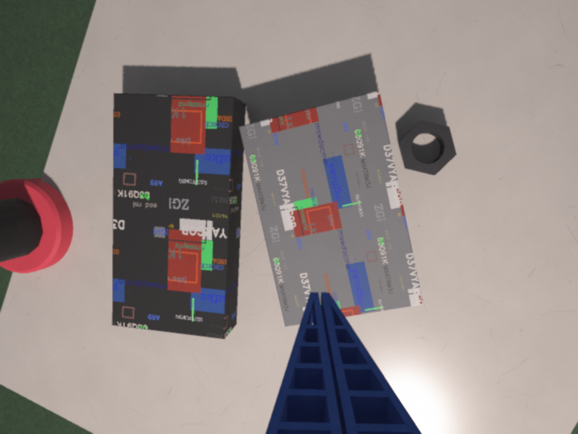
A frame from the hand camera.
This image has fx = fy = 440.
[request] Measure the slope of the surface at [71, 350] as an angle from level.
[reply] approximately 0 degrees
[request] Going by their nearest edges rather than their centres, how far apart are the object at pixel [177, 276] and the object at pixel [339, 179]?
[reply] approximately 0.7 cm
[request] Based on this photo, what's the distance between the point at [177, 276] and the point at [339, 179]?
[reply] approximately 15.9 cm
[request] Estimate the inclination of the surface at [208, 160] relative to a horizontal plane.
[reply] approximately 0 degrees
